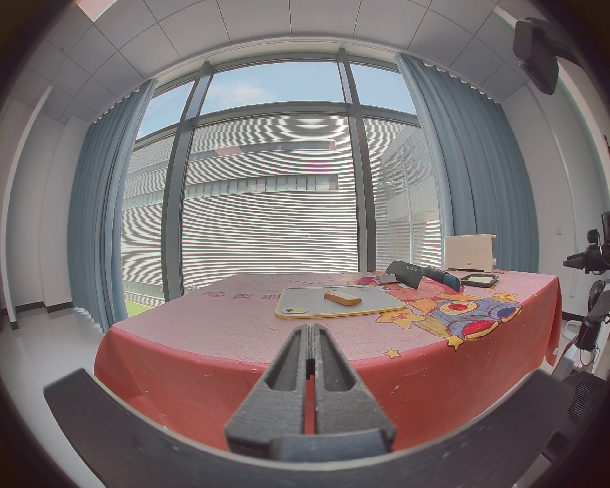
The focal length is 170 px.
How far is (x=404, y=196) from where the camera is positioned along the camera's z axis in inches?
42.68

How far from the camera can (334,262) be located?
113.4cm

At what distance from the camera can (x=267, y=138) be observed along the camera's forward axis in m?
1.152

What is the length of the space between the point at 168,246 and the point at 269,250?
2.648ft

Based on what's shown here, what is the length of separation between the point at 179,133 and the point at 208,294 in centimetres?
148.5

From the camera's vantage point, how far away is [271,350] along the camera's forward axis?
0.581 ft

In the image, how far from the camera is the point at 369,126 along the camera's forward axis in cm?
109.4

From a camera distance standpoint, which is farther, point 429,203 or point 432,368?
point 429,203

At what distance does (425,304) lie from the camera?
0.935 ft

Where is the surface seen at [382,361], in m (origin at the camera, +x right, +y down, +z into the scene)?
(0.083, 0.126, 0.145)

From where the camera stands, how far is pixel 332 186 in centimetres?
113.5

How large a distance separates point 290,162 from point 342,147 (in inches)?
16.29

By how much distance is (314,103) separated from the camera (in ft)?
3.539

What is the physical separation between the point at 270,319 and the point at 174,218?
134.5 cm

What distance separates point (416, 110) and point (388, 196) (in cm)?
93.3

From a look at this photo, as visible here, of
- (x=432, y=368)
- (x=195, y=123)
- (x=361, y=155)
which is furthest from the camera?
(x=195, y=123)

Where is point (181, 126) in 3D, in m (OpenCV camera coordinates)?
(-1.066, -1.019, 1.031)

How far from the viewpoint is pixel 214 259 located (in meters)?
1.168

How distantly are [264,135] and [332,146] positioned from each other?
0.549 meters

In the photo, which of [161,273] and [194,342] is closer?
[194,342]

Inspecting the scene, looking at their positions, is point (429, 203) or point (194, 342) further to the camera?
point (429, 203)

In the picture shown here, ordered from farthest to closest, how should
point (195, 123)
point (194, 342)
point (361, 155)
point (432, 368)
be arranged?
point (195, 123) → point (361, 155) → point (194, 342) → point (432, 368)

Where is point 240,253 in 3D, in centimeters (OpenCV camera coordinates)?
(-46.9, 6.5, 115.7)
